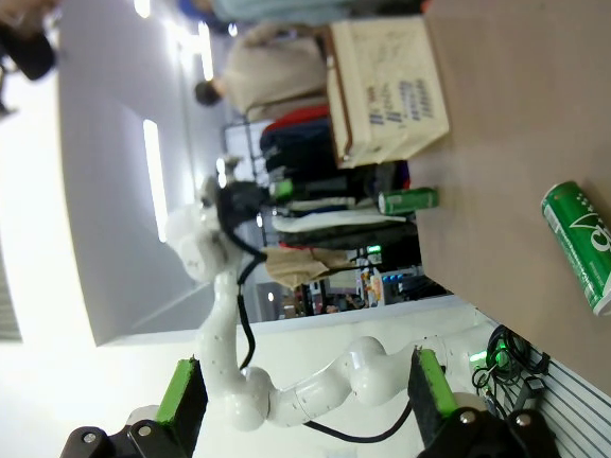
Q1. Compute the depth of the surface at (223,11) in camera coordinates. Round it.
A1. roughly 6 ft

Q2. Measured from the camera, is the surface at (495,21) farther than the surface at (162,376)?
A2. no

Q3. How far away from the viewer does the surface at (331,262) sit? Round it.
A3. roughly 6 ft

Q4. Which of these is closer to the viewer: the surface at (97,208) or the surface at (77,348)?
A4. the surface at (77,348)

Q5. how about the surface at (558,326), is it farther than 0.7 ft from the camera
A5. yes

